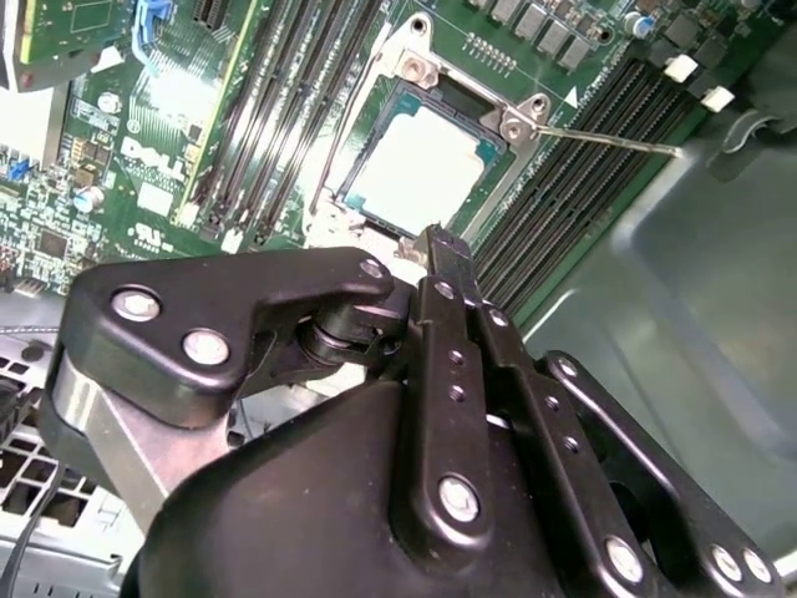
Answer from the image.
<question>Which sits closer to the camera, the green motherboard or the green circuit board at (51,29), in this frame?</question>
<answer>the green circuit board</answer>
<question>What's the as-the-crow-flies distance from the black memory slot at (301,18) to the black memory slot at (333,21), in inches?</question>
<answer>0.4in</answer>
